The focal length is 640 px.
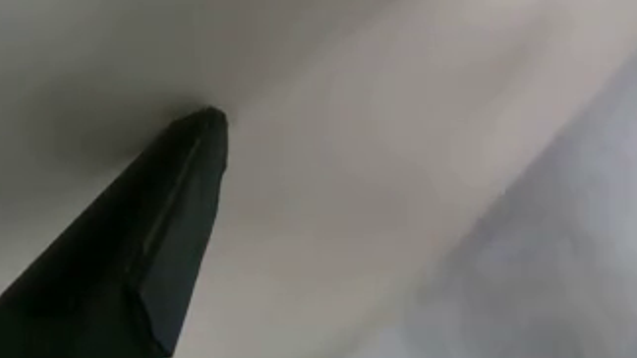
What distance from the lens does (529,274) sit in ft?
1.99

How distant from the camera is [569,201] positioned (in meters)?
0.59

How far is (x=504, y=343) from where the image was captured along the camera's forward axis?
24.38 inches

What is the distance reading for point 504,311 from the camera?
2.030 ft

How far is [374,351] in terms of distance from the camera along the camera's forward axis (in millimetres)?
678

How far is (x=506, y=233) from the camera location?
2.006ft

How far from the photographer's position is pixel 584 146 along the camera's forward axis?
57.6 centimetres

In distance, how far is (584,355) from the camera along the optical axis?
58.8 centimetres

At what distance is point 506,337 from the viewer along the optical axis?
0.62 metres
